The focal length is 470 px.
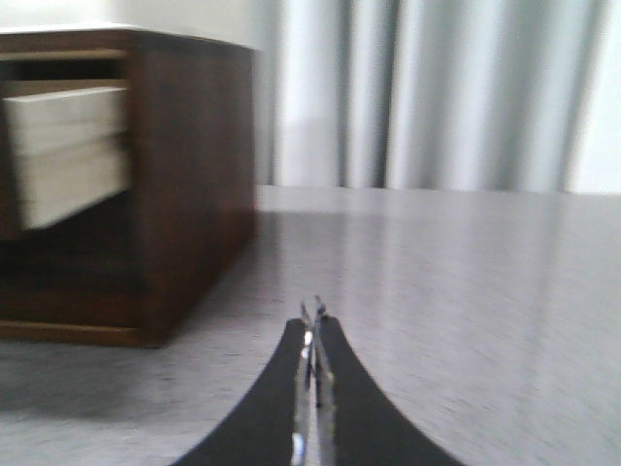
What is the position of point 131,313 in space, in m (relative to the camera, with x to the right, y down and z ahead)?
(-0.121, 0.059, 0.315)

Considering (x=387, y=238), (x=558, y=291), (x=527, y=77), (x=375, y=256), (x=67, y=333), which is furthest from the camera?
(x=527, y=77)

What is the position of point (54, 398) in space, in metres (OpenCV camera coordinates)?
(-0.153, 0.103, 0.282)

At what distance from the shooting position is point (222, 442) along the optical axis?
0.07 m

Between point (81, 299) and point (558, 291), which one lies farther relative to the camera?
point (558, 291)

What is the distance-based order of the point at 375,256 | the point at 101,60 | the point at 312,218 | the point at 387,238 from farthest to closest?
the point at 312,218 → the point at 387,238 → the point at 375,256 → the point at 101,60

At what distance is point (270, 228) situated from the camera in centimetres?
58.1

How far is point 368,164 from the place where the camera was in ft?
2.46

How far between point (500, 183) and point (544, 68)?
17.4 centimetres

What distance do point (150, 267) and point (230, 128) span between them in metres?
0.16

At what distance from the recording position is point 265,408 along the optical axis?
0.08 metres

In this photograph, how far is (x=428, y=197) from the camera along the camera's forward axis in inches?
27.89

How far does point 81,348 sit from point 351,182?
510 mm

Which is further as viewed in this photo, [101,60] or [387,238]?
[387,238]

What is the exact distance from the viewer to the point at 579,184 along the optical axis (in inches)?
28.04

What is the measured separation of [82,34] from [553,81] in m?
0.62

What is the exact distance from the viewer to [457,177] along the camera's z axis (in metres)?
0.74

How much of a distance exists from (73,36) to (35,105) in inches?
3.56

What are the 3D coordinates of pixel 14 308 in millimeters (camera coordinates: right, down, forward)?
(-207, 59, 330)

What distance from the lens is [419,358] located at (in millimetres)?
312

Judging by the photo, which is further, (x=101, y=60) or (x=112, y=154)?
(x=101, y=60)

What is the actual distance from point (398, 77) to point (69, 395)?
57.6cm

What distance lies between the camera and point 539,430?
9.79 inches
